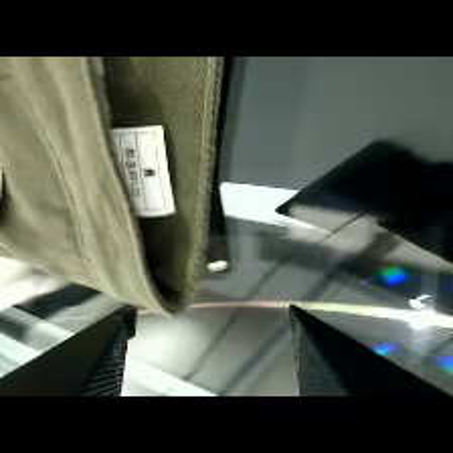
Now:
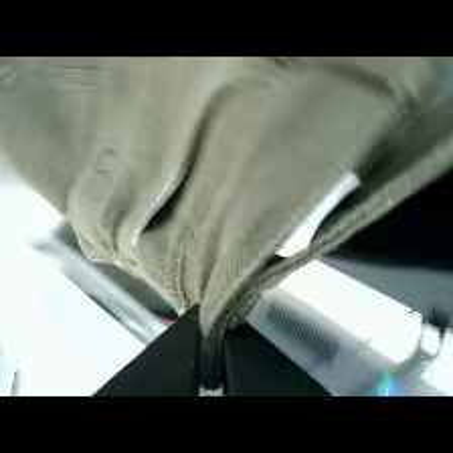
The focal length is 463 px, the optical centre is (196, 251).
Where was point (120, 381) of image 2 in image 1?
on the gripper
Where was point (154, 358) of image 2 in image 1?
on the gripper
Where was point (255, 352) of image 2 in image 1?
on the gripper
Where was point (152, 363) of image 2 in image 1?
on the gripper
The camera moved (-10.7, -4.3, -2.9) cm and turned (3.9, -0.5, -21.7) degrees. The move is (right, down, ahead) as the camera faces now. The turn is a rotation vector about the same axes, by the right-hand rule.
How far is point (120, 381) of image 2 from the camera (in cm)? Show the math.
Match in image 1: it moves with the camera, so can't triangulate
Depth by eye ≈ 11.0 cm
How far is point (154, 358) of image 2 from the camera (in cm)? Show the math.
Match in image 1: it moves with the camera, so can't triangulate
Depth by eye ≈ 12.0 cm
